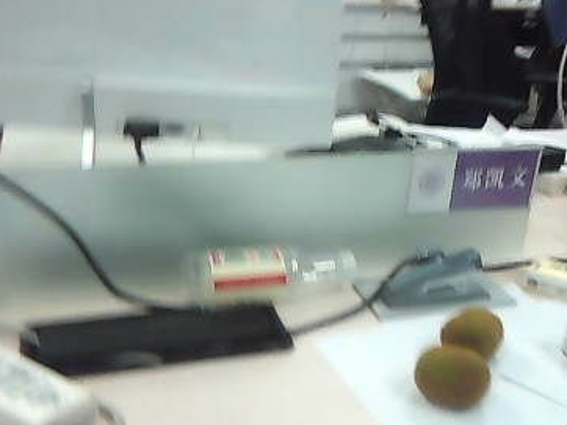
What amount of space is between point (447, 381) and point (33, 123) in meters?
0.604

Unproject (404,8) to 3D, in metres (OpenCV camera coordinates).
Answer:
(0.746, -1.249, 4.371)

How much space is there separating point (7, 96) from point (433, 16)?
172.1 cm

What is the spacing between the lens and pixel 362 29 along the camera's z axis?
4380mm

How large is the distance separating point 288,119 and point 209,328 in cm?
31.7

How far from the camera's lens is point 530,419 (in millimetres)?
641

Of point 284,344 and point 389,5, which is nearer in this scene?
point 284,344

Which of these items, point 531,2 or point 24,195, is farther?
point 531,2

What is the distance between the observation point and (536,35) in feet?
14.323

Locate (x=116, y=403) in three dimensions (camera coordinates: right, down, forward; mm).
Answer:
(-150, 172, 647)

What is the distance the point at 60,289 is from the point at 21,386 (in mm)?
217

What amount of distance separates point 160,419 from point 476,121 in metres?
1.743

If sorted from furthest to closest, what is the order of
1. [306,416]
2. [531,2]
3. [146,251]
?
1. [531,2]
2. [146,251]
3. [306,416]

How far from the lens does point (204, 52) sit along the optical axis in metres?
0.901

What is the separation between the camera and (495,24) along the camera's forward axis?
7.998 ft

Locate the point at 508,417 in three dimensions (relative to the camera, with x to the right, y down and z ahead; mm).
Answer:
(208, 190, 643)

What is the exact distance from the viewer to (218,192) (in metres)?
0.804

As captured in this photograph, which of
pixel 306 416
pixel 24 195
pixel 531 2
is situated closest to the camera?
pixel 306 416

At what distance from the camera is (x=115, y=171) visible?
0.763m

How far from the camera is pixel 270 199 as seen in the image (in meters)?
0.825

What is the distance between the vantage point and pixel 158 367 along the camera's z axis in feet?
2.295

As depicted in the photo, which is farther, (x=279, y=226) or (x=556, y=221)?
(x=556, y=221)

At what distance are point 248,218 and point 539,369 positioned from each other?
36.0 centimetres
